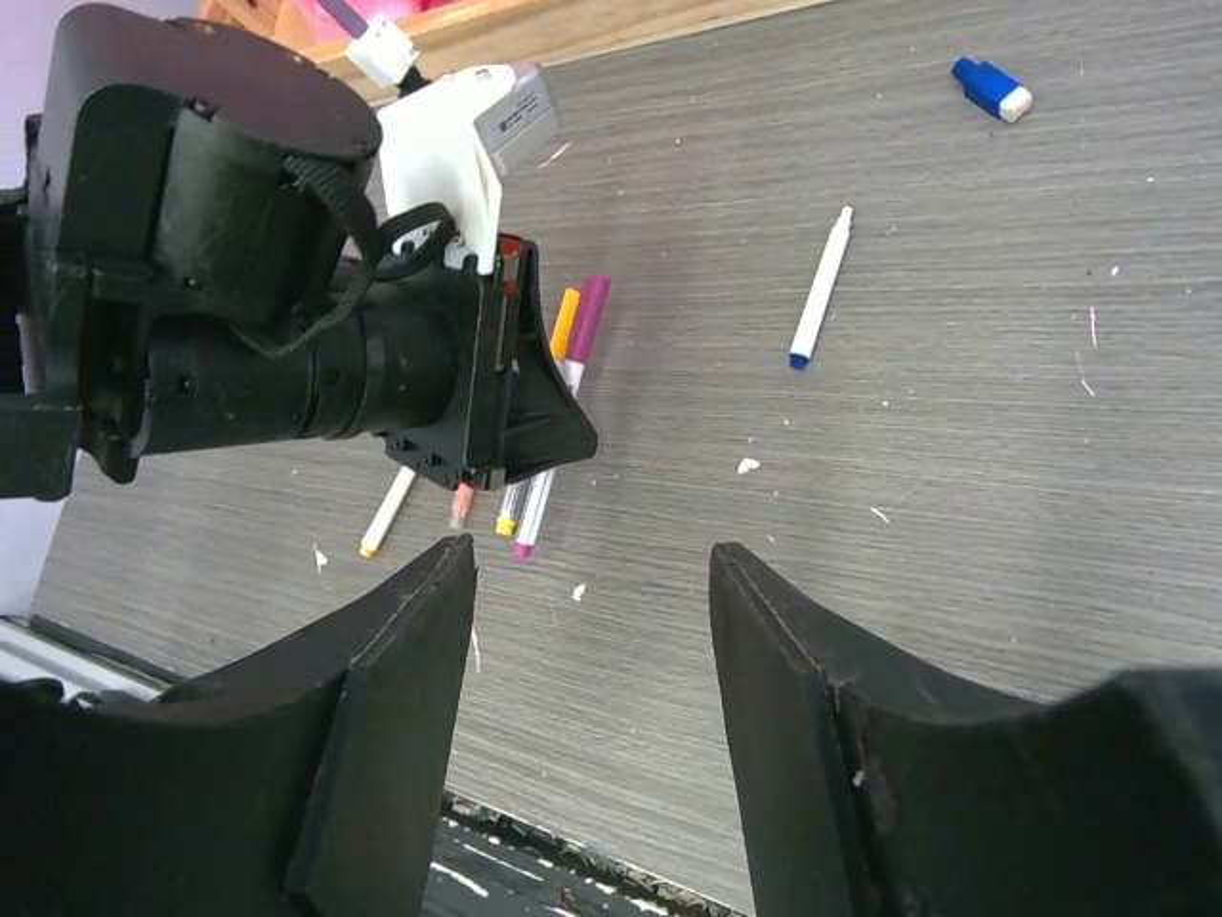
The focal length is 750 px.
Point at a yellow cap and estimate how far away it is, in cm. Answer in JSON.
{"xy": [569, 300], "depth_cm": 41.6}
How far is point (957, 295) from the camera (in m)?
0.332
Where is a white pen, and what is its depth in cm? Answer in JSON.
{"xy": [837, 239], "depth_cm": 35.7}
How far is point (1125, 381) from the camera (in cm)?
29.3
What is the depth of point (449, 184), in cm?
25.9
